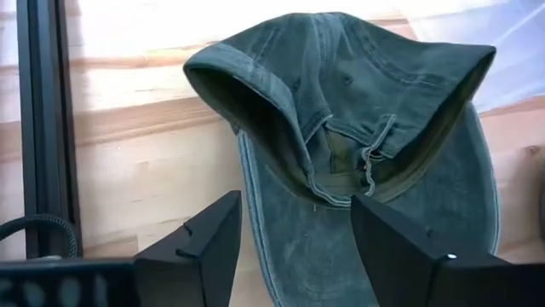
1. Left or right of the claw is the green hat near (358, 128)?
right
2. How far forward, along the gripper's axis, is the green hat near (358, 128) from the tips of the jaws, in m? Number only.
0.119
